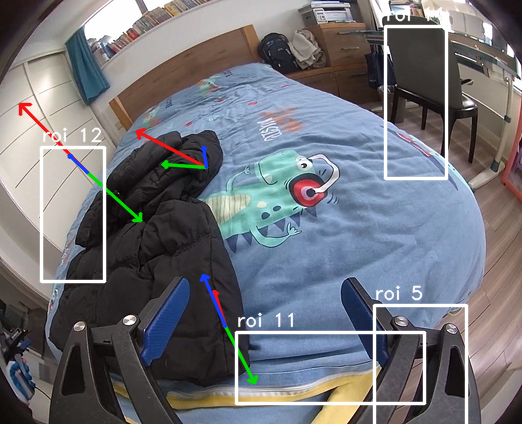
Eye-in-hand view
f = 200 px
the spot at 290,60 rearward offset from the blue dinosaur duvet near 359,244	41.0 inches
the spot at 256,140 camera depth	18.5 inches
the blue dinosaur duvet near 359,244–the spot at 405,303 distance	3.7 inches
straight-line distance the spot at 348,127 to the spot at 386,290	14.1 inches
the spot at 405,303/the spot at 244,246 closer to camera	The spot at 405,303
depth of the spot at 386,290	7.2 inches
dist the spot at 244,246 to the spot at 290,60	68.1 inches
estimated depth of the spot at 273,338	7.6 inches
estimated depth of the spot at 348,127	15.2 inches
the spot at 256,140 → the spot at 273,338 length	17.1 inches
